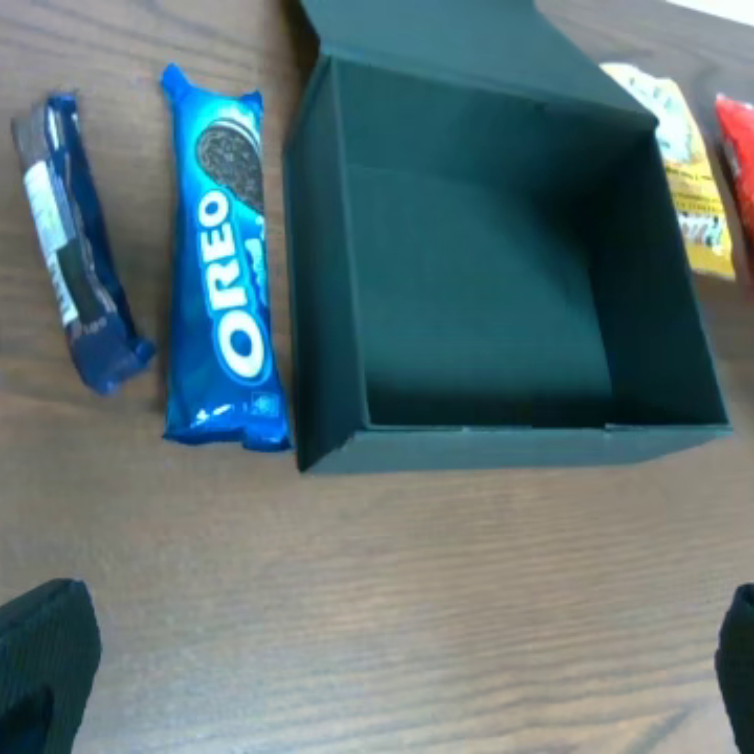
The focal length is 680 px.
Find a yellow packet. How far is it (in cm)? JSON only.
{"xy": [694, 187], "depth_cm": 47.0}
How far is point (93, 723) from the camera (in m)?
0.261
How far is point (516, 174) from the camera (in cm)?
41.8
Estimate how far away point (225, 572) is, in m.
0.297
